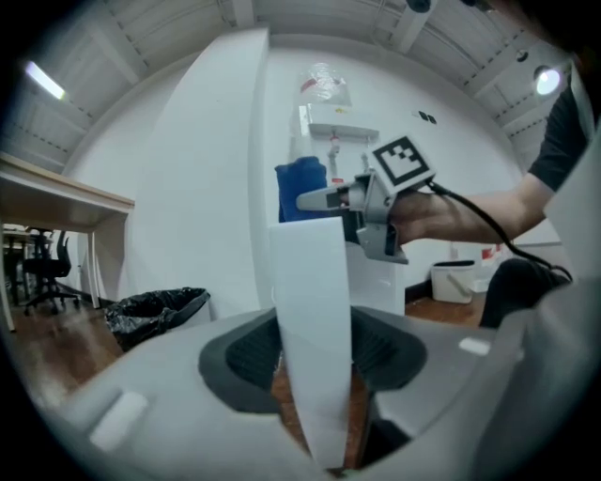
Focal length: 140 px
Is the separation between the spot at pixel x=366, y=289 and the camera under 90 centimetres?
Yes.
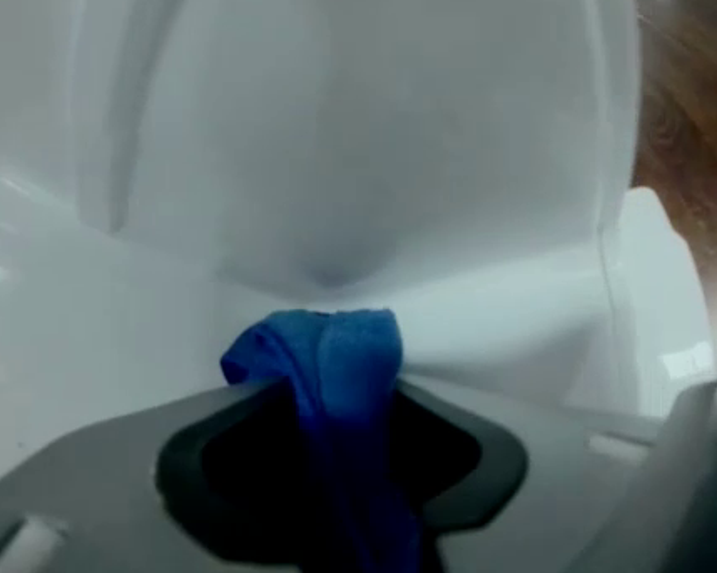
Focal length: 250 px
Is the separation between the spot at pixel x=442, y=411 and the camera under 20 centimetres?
Yes.
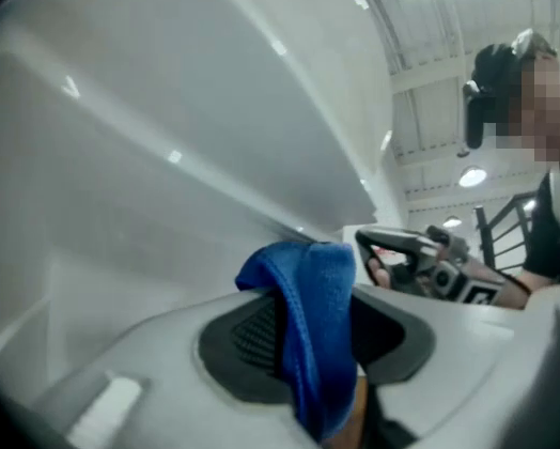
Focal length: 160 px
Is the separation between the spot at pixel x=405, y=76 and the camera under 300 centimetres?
Yes.
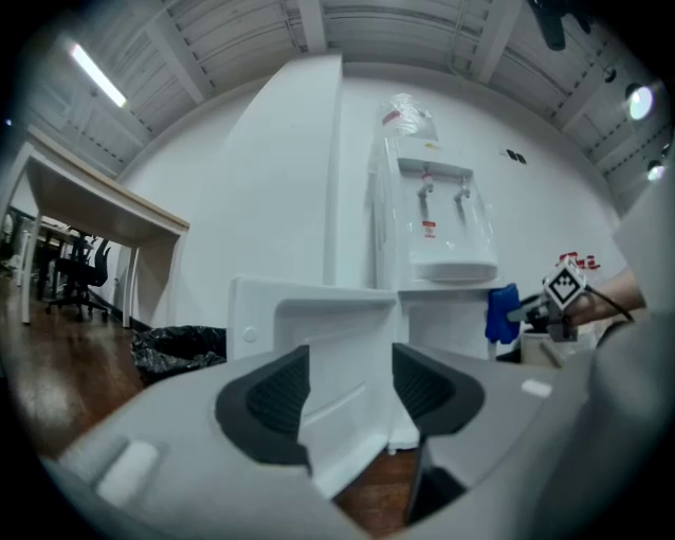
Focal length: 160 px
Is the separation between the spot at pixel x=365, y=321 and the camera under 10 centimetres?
No.
